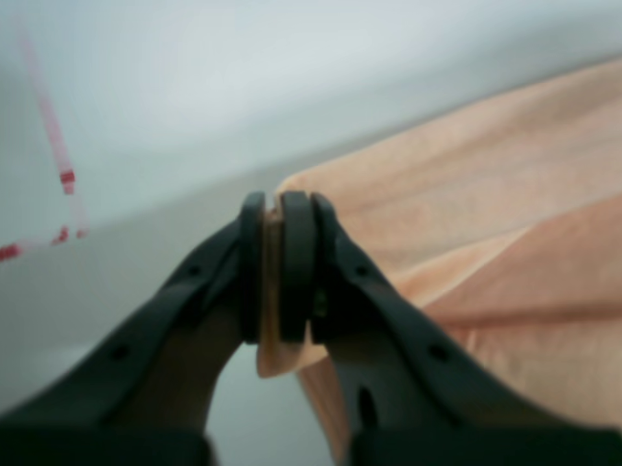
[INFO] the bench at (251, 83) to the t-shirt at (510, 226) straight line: 166 mm
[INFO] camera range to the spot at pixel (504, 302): 192 mm
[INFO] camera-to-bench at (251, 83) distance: 213 mm
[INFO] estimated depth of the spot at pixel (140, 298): 215 mm
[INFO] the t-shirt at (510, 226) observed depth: 193 mm
